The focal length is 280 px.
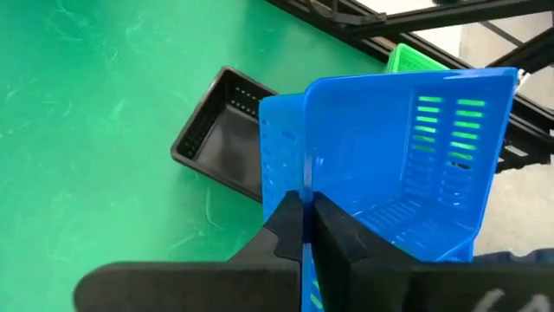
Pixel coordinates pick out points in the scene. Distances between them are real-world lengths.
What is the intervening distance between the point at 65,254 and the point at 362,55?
447 mm

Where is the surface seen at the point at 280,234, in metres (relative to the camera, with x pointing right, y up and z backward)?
(0.000, -0.019, -0.071)

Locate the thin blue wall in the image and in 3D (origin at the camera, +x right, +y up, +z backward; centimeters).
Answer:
(298, 181), at (0.7, -0.8, -10.4)

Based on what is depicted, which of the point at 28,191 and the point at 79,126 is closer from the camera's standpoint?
the point at 28,191

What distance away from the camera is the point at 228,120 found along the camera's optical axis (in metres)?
0.336

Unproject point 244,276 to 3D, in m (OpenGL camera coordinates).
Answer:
(-0.004, -0.015, -0.035)

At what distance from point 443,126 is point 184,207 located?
0.252 metres

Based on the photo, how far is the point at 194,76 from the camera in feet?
1.134

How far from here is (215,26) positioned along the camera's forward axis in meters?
0.373

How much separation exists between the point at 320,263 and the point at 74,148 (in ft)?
1.004

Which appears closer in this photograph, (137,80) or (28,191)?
(28,191)

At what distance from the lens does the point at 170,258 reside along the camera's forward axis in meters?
0.284

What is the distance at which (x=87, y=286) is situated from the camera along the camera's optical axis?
0.036 metres

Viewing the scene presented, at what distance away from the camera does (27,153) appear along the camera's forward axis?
0.274 meters

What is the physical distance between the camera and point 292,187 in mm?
111

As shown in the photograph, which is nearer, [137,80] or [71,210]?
[71,210]

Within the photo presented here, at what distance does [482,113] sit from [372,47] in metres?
0.299

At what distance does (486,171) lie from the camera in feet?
0.553
